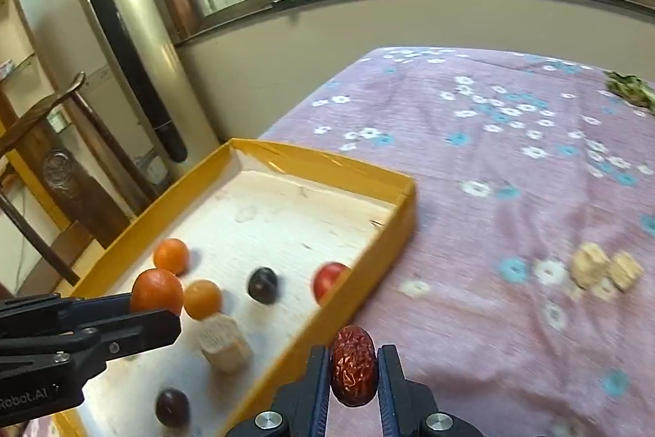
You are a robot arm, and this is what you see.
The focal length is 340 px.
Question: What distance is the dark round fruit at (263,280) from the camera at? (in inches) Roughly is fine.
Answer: 10 inches

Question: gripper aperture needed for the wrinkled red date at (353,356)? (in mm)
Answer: 15 millimeters

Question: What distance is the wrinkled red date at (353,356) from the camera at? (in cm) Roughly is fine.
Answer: 11 centimeters

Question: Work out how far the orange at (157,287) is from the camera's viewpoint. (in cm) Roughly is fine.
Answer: 15 centimeters

